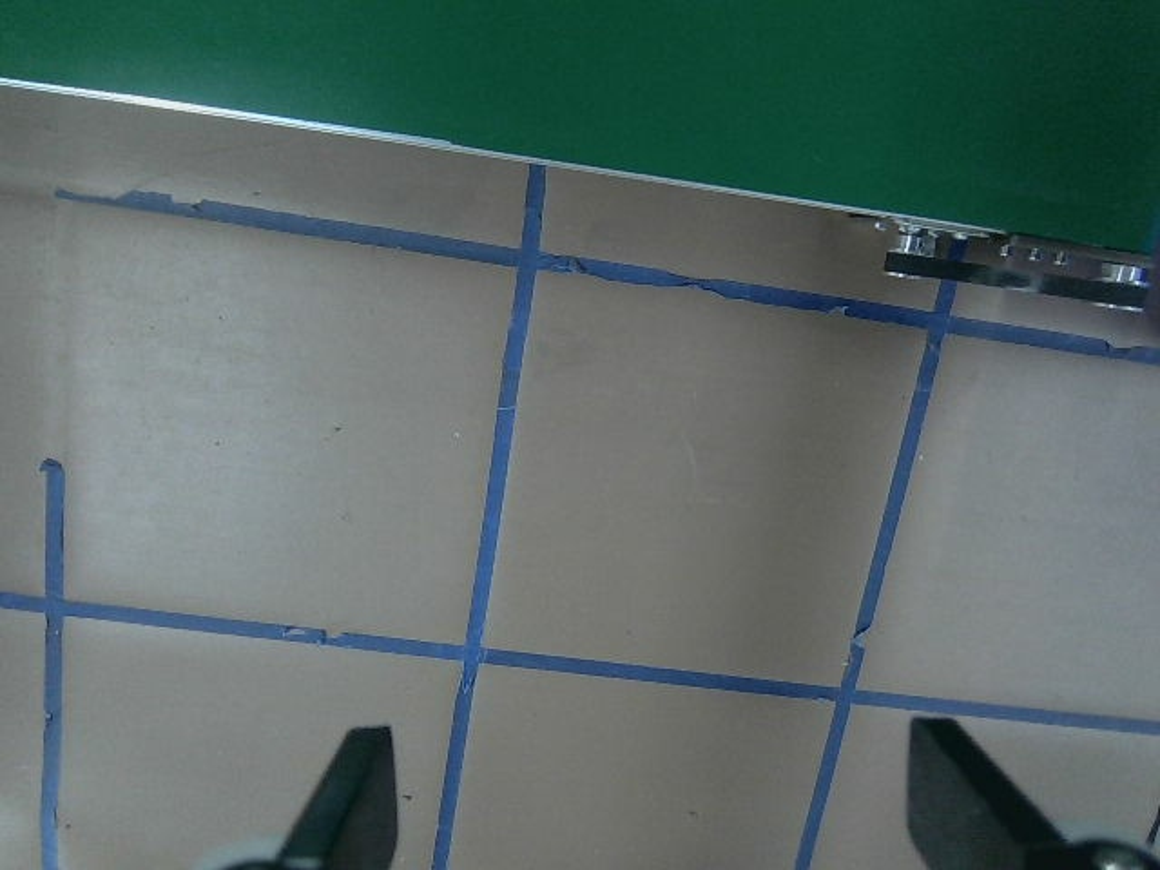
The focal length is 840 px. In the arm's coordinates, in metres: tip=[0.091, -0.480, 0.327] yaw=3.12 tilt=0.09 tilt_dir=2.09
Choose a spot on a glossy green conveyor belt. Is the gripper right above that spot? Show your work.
Glossy green conveyor belt: pixel (985, 113)
Where the gripper would land: (578, 438)
Gap right in the image: about 0.187 m
Gap up in the image: about 0.163 m
Image right, in the arm's axes = (cos(yaw), sin(yaw)) = (cos(3.12), sin(3.12)) = (-1.000, 0.022)
Image up, in the arm's axes = (-sin(yaw), cos(yaw)) = (-0.022, -1.000)
Move = gap right * image right + gap up * image up = 0.187 * (-1.000, 0.022) + 0.163 * (-0.022, -1.000) = (-0.191, -0.159) m
Target = tip + move = (0.091, -0.480) + (-0.191, -0.159) = (-0.100, -0.639) m
Distance to move = sqrt((-0.191)^2 + (-0.159)^2) = 0.249 m
Lined up (within 0.02 m)? 0.249 >= 0.02, so no
